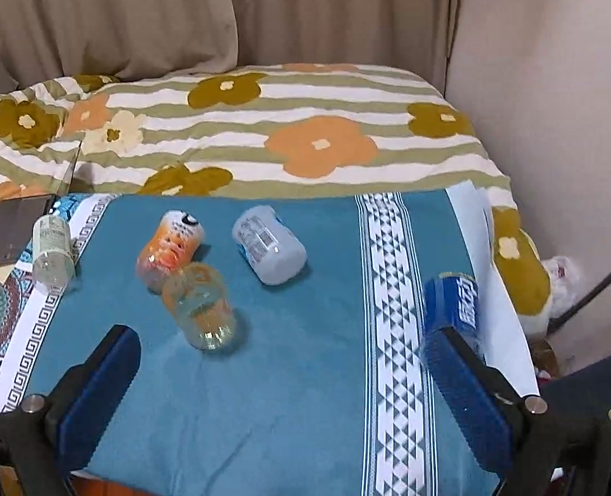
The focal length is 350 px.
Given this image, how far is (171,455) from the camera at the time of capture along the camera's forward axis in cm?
26.8

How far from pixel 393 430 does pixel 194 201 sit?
1.336 ft

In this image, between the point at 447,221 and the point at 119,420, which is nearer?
the point at 119,420

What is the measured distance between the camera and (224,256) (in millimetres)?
426

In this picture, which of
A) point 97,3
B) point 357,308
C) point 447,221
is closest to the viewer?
point 357,308

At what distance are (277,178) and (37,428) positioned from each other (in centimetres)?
78.4

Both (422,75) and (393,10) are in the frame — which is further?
(422,75)

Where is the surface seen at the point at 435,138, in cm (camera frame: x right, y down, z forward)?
(37.0, -30.1, 88.5)

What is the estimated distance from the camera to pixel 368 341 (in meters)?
0.353

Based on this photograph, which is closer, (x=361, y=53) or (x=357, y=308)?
(x=357, y=308)

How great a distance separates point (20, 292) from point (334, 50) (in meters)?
1.436

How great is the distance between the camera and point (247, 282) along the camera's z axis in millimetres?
401

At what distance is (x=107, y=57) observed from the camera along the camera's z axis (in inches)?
48.92

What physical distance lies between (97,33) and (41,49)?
0.299 meters

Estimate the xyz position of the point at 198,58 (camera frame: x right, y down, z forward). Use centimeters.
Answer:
(-44.4, -80.0, 124.7)

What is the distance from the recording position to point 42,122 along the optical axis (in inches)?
39.29

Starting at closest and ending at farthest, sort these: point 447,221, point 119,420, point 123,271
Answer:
point 119,420, point 123,271, point 447,221

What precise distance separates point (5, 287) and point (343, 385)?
49.2 cm

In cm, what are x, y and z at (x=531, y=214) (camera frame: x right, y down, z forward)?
(67.8, -9.0, 86.8)

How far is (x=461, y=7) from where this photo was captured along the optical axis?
101.7cm

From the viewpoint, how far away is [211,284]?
11.82 inches

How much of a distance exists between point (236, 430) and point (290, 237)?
207 mm

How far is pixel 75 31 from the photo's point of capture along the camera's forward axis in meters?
1.058
